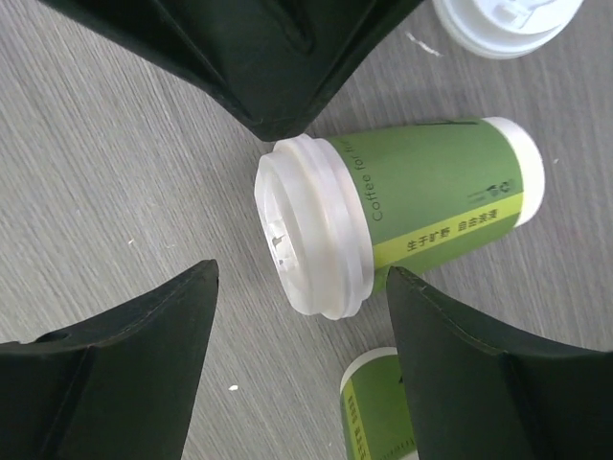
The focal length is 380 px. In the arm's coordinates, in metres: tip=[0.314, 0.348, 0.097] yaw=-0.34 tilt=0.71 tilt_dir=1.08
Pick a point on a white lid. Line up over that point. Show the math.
White lid: pixel (499, 29)
Where the gripper would land: (300, 274)
Offset right in the picture ~ 0.111 m
Offset up in the picture ~ 0.115 m
Picture right, in the arm's axes = (cos(yaw), sin(yaw)) = (cos(-0.34), sin(-0.34)) = (0.943, -0.333)
Picture up, in the arm's axes = (-sin(yaw), cos(yaw)) = (0.333, 0.943)
Move = offset right * picture right + offset up * picture up = 0.111 * (0.943, -0.333) + 0.115 * (0.333, 0.943) = (0.143, 0.071) m
New position = tip + move = (0.314, 0.348) + (0.143, 0.071) = (0.457, 0.419) m
Distance to move = sqrt(0.143**2 + 0.071**2) = 0.160 m
Lined up already (within 0.02 m)? 0.160 >= 0.02, so no
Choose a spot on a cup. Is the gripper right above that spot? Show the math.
Cup: pixel (412, 196)
Where the gripper would land: (300, 274)
Offset right in the picture ~ 0.045 m
Offset up in the picture ~ 0.031 m
Picture right, in the arm's axes = (cos(yaw), sin(yaw)) = (cos(-0.34), sin(-0.34)) = (0.943, -0.333)
Picture up, in the arm's axes = (-sin(yaw), cos(yaw)) = (0.333, 0.943)
Move = offset right * picture right + offset up * picture up = 0.045 * (0.943, -0.333) + 0.031 * (0.333, 0.943) = (0.053, 0.014) m
New position = tip + move = (0.314, 0.348) + (0.053, 0.014) = (0.367, 0.362) m
Distance to move = sqrt(0.053**2 + 0.014**2) = 0.055 m
Lined up (within 0.02 m)? 0.055 >= 0.02, so no
